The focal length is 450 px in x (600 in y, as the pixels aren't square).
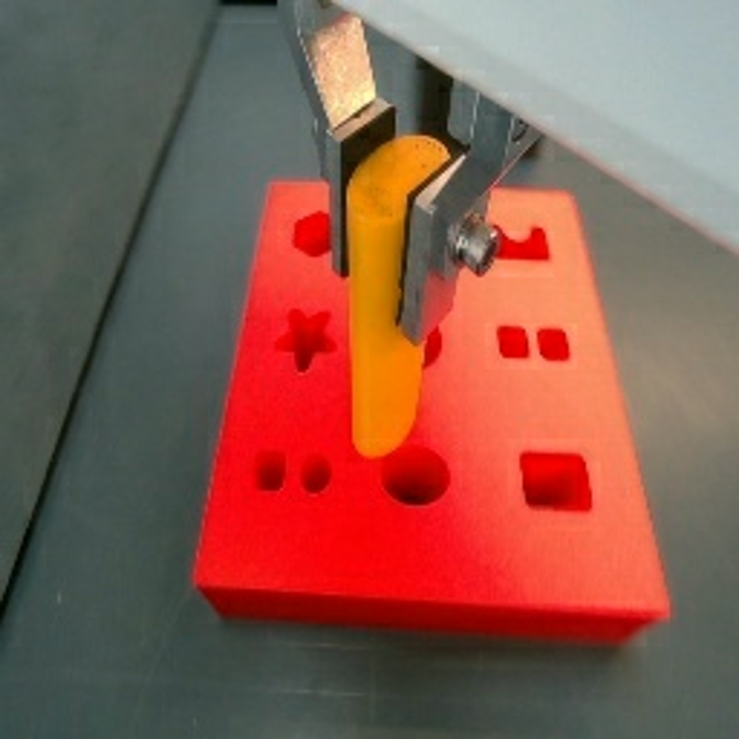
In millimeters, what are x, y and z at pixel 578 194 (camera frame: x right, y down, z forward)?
(198, -122, 409)

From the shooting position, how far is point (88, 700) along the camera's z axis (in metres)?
0.239

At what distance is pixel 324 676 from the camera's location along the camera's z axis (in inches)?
9.58

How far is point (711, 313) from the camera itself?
0.348m

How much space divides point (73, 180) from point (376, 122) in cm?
33.2

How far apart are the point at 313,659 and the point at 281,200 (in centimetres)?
23.4

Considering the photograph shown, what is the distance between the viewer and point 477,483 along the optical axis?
237 mm

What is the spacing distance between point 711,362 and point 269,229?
0.330 m

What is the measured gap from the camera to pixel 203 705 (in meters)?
0.238

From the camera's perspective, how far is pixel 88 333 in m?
0.335

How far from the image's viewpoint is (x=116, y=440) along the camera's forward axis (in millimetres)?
307

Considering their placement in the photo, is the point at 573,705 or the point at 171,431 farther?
the point at 171,431

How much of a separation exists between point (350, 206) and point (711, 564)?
28.1cm

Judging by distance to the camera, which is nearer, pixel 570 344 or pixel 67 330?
pixel 570 344

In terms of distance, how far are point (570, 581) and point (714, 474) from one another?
15.2 centimetres

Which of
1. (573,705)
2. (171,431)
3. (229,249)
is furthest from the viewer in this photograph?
(229,249)

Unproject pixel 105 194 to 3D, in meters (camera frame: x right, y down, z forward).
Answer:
(-0.215, -0.113, 0.378)

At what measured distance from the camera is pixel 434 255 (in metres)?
0.112

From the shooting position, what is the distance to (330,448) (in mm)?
248

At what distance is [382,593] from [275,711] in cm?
8.1

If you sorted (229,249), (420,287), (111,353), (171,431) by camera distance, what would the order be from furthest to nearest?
(229,249) > (111,353) > (171,431) > (420,287)

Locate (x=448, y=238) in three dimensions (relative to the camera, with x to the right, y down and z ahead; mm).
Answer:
(21, -24, 109)
